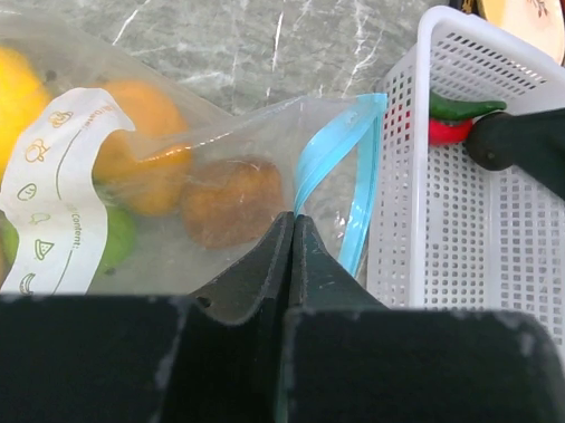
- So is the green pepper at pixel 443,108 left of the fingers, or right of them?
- right
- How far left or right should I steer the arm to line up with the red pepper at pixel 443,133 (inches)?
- 5.6 inches to the right
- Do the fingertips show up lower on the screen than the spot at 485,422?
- no
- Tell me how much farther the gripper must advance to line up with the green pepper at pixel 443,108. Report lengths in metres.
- approximately 0.274 metres
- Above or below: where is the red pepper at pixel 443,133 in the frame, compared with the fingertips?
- above
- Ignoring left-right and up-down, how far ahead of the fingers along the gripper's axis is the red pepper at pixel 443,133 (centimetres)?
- approximately 25.2 centimetres
